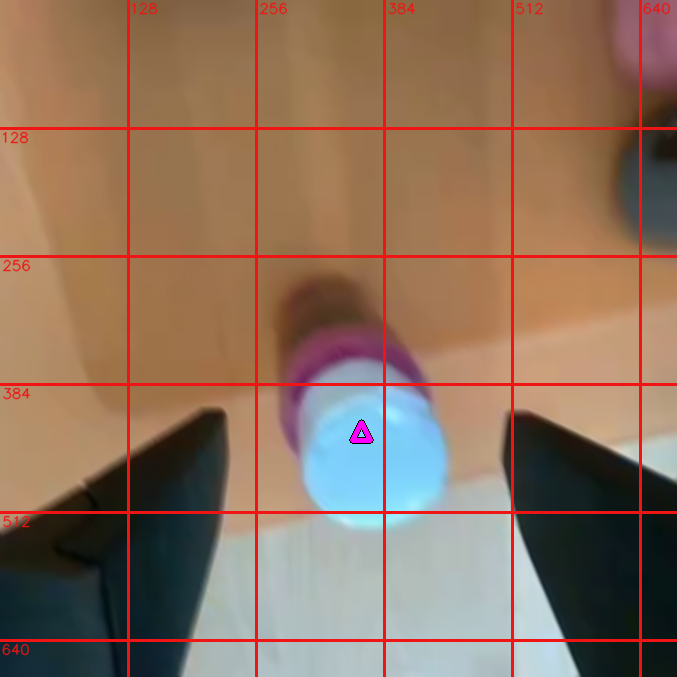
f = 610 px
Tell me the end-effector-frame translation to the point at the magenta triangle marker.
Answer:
0.1 in left, 0.1 in up and 0.0 in back.
